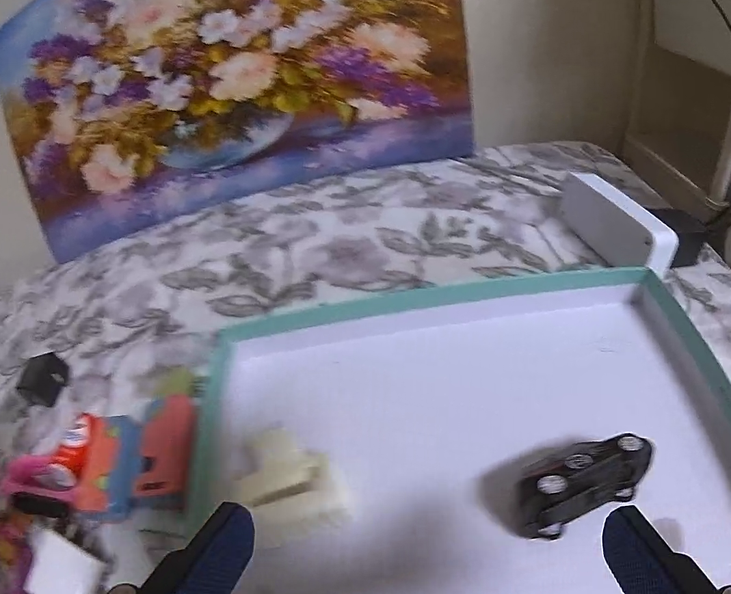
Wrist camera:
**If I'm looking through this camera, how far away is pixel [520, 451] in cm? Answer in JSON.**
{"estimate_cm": 19.5}

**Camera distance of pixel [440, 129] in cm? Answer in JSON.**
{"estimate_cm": 45.3}

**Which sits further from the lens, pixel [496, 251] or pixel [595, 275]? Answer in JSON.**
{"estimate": "pixel [496, 251]"}

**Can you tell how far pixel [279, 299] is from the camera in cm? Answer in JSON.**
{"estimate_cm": 32.4}

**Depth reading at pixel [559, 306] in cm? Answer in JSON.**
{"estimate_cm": 26.4}

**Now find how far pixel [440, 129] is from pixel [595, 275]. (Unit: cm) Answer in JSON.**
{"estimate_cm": 27.7}

